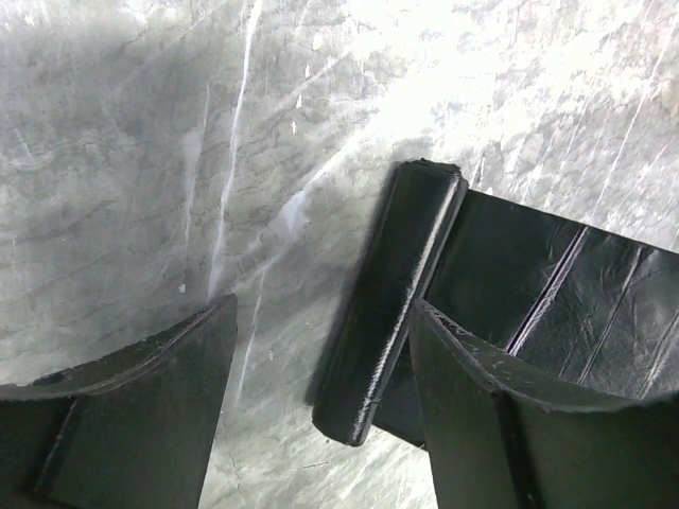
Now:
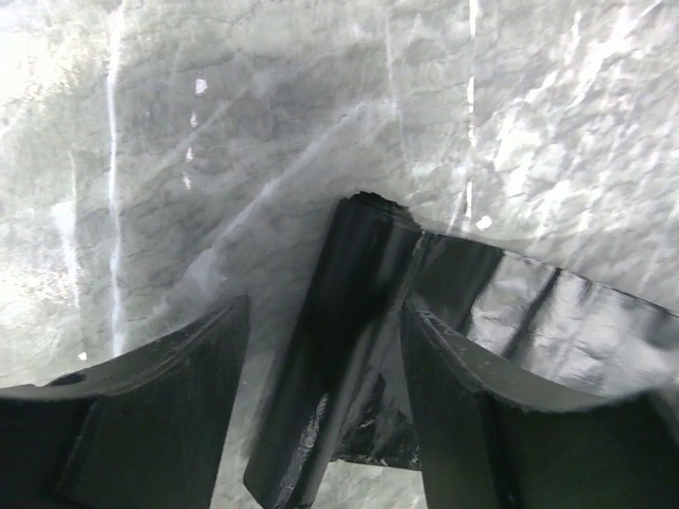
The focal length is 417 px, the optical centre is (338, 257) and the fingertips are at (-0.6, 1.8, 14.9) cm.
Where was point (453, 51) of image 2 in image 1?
[486, 46]
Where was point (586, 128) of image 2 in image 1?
[557, 124]
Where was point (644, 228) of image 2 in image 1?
[581, 210]
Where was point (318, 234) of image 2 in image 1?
[380, 188]
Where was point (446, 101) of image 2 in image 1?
[477, 86]
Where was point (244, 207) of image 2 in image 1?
[332, 156]
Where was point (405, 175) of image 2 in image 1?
[444, 145]
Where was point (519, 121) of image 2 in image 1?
[519, 111]
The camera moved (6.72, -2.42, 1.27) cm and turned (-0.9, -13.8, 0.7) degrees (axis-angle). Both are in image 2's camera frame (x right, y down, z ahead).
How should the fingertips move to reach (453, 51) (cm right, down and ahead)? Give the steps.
Same point in image 1: (486, 46)
Lens distortion: small
Without the rotation = (486, 46) rotated by (0.9, 13.8, -0.7) degrees = (611, 7)
Disparity in x = 611 - 453 = 158 px
Pixels from centre = 611 - 338 = 273 px
Depth = (focal length * move right - pixels from centre * move ahead) / disparity = (417 * 6.72 - 273 * 1.27) / 158 = (2802.24 - 346.71) / 158 = 2455.53 / 158 = 15.5 cm
Right of the camera = (x - centre x) * depth / focal length = (453 - 338) * 15.5 / 417 = 4.3 cm
Down from the camera = (y - centre y) * depth / focal length = (51 - 257) * 15.5 / 417 = -7.7 cm
Offset = (right, down, depth) - fingertips = (4.3, -7.7, 15.5) - (-0.6, 1.8, 14.9) = (4.9, -9.5, 0.6) cm
Between the fingers? no
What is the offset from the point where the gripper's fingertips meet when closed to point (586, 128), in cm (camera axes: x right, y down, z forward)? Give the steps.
Same point in image 1: (557, 124)
Lens distortion: small
Without the rotation = (557, 124) rotated by (0.9, 13.8, -0.7) degrees = (707, 88)
Disparity in x = 707 - 586 = 121 px
Pixels from centre = 707 - 338 = 369 px
Depth = (focal length * move right - pixels from centre * move ahead) / disparity = (417 * 6.72 - 369 * 1.27) / 121 = (2802.24 - 468.63) / 121 = 2333.61 / 121 = 19.3 cm
Right of the camera = (x - centre x) * depth / focal length = (586 - 338) * 19.3 / 417 = 11.5 cm
Down from the camera = (y - centre y) * depth / focal length = (128 - 257) * 19.3 / 417 = -6.0 cm
Offset = (right, down, depth) - fingertips = (11.5, -6.0, 19.3) - (-0.6, 1.8, 14.9) = (12.1, -7.8, 4.4) cm
Between the fingers? no
